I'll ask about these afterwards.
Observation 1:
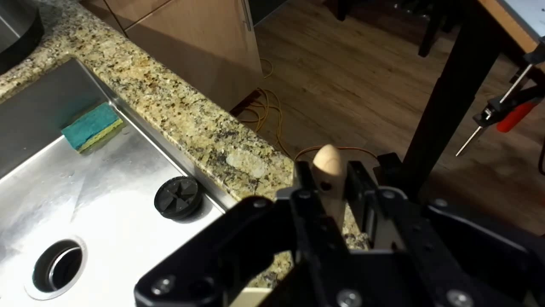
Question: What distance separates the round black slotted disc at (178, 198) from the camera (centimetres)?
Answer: 56.7 centimetres, roughly.

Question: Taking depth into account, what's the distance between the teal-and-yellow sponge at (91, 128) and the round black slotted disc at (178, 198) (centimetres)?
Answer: Somewhere around 29.0 centimetres.

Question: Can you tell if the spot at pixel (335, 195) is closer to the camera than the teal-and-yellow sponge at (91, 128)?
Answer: yes

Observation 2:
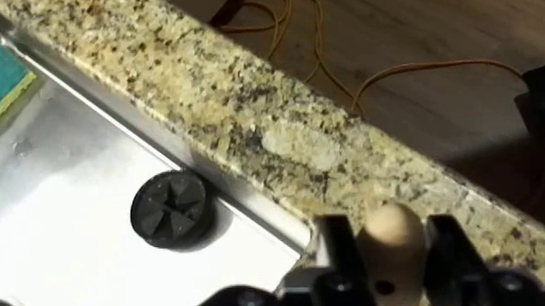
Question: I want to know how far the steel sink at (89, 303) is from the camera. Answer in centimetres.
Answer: I'd say 64.0 centimetres.

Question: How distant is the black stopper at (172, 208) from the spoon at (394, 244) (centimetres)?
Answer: It's about 48.9 centimetres.

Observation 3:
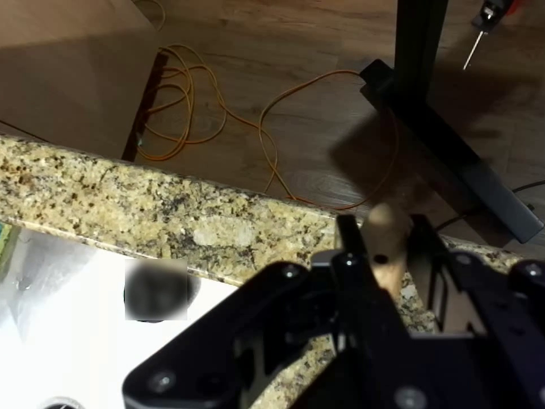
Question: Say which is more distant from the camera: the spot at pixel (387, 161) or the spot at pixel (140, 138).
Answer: Farther: the spot at pixel (140, 138)

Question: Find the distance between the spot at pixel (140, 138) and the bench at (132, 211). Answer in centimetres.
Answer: About 108.0 centimetres.

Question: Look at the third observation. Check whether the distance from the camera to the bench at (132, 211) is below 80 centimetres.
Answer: yes

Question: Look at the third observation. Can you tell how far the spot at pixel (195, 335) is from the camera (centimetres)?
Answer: The camera is 9.6 centimetres from the spot at pixel (195, 335).

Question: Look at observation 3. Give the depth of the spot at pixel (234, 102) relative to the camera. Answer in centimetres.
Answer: I'd estimate 140.8 centimetres.

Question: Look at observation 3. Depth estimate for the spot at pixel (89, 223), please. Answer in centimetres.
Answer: The camera is 45.4 centimetres from the spot at pixel (89, 223).

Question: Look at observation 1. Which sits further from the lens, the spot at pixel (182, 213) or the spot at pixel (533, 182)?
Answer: The farther one is the spot at pixel (533, 182).

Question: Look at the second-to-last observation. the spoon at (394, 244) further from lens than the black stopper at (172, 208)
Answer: no

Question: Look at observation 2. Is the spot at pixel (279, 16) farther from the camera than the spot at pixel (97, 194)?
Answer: yes

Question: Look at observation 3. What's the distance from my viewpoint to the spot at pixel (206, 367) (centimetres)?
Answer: Roughly 8.7 centimetres.

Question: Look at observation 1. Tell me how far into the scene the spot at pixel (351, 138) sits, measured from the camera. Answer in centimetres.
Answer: The depth is 143.8 centimetres.

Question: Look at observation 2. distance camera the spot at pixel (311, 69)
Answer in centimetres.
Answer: 150.6 centimetres or so.

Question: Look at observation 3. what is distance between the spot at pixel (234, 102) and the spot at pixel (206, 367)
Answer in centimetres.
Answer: About 137.8 centimetres.

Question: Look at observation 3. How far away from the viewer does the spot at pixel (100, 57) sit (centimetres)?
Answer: It's roughly 118.1 centimetres from the lens.

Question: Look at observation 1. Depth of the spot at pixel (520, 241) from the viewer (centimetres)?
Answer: Its depth is about 9.9 centimetres.

